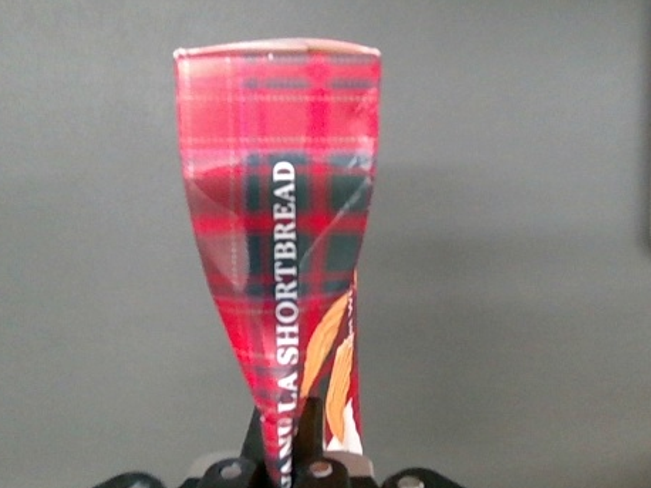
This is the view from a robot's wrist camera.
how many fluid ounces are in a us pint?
there are 16 us fluid ounces in a us pint.
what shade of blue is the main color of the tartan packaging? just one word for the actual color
red
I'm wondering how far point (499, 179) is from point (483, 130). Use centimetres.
4.3 cm
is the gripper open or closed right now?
closed on the packet
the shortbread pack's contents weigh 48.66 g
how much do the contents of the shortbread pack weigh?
48.66 g
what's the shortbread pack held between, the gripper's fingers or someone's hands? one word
fingers
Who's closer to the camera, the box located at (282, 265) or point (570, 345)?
the box located at (282, 265)
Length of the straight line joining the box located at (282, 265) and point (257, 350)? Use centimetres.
2.0 cm
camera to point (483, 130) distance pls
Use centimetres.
44.4 cm
